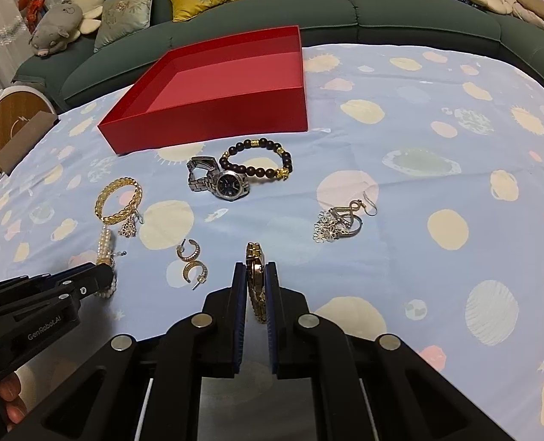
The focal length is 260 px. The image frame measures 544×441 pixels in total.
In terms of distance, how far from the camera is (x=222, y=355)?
0.066m

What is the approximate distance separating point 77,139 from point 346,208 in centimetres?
45.3

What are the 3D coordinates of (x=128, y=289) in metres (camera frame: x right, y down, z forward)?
(-0.109, 0.055, 0.176)

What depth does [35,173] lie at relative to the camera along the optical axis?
0.331 meters

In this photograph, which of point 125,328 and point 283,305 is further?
point 125,328

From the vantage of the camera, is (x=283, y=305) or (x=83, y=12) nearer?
(x=283, y=305)

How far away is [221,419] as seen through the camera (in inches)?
4.61

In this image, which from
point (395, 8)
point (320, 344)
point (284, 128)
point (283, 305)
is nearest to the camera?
point (320, 344)

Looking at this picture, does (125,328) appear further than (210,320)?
Yes

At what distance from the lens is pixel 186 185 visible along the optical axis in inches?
9.01

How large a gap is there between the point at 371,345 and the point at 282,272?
0.102 metres

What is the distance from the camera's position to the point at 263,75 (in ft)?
1.103

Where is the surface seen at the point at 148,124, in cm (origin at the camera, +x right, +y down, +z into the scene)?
(-13.0, -10.1, 24.4)

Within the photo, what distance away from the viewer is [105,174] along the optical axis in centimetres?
26.8

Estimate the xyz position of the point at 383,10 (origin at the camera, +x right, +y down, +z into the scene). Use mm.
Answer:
(414, -725, 644)

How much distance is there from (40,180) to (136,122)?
25.2 centimetres

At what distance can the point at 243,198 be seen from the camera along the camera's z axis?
0.685 feet

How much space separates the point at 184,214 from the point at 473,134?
29.8 centimetres

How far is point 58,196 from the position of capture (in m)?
0.269

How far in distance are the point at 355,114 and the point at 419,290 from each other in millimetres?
186

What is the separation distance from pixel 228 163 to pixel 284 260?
99 millimetres

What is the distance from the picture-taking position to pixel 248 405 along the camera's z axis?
0.397 ft

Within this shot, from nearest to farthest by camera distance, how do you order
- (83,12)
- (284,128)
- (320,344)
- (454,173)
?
(320,344) < (454,173) < (284,128) < (83,12)
